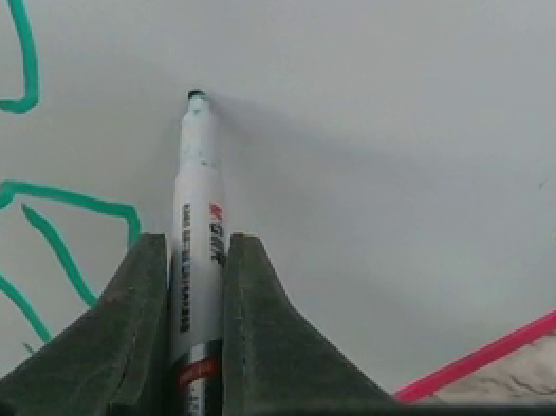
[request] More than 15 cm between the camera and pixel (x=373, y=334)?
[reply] Yes.
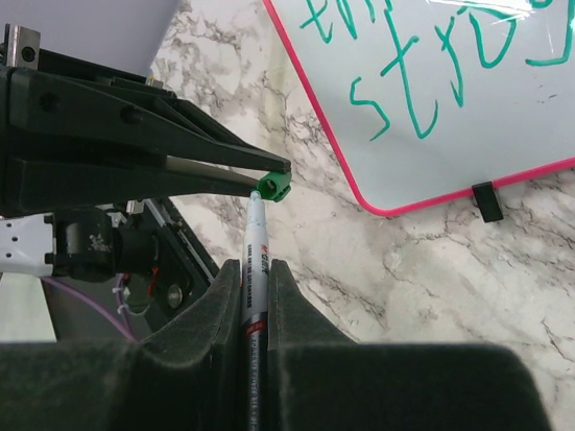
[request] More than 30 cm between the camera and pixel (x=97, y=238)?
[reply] Yes.
